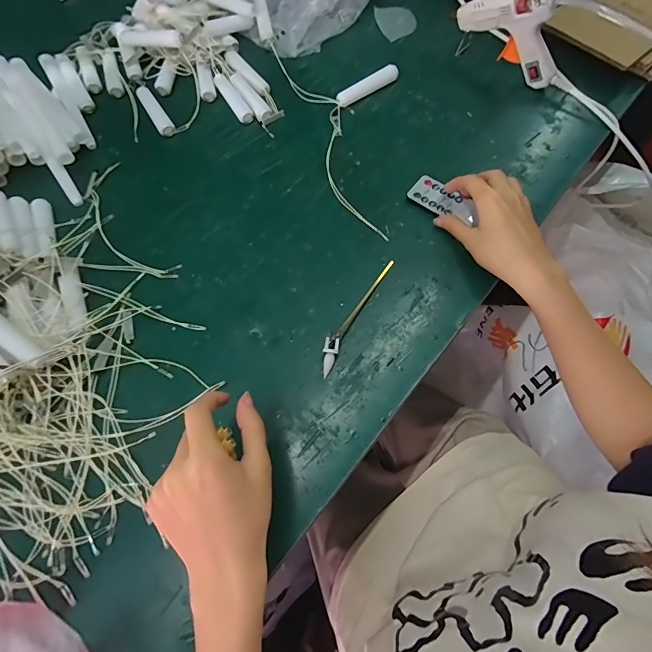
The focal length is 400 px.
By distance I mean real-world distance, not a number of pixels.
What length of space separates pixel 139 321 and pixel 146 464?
5.48 inches

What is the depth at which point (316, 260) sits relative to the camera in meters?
0.425

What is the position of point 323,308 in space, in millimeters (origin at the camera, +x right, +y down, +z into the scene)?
(-2, -19, 404)

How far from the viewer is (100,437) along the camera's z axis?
15.03 inches

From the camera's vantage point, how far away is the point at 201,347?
1.326 feet

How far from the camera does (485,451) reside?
0.532m

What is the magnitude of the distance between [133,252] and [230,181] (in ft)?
0.447

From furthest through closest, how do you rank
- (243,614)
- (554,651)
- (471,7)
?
(471,7) > (243,614) > (554,651)

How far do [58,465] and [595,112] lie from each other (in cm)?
68.9

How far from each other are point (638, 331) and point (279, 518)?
555mm

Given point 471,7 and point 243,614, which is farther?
point 471,7

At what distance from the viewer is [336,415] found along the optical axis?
368 mm

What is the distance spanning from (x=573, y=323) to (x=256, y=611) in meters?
0.328

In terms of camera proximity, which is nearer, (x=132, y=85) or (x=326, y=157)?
(x=326, y=157)

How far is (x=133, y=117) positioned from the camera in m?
0.522

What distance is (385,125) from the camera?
0.487 meters

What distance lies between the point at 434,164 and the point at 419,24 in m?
0.269

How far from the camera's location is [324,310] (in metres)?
0.403

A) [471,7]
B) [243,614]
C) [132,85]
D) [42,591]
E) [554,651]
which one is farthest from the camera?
[132,85]

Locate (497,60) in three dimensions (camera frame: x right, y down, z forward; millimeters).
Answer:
(230, -357, 495)

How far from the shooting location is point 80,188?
0.491 meters

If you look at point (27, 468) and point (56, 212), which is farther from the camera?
point (56, 212)

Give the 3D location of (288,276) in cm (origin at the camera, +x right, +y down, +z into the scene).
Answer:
(-3.9, -5.3, 42.2)
